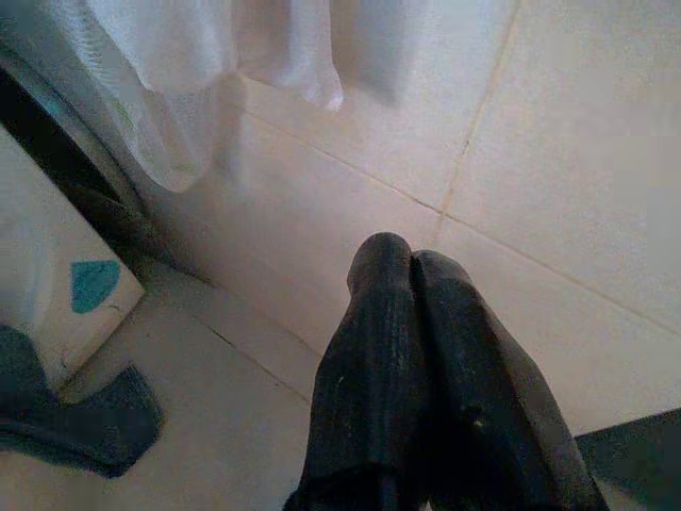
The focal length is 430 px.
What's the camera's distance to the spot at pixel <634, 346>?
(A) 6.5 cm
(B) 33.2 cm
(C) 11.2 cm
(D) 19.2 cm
B
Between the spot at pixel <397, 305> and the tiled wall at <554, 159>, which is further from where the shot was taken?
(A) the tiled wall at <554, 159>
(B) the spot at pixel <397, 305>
A
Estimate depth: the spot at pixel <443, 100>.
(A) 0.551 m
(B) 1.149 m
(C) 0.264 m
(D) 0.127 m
C
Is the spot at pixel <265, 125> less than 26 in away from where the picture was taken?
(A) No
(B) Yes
B
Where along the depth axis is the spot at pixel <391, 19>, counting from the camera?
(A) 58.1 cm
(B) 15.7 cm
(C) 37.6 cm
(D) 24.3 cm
D
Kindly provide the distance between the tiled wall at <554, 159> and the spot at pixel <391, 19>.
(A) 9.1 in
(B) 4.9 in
B
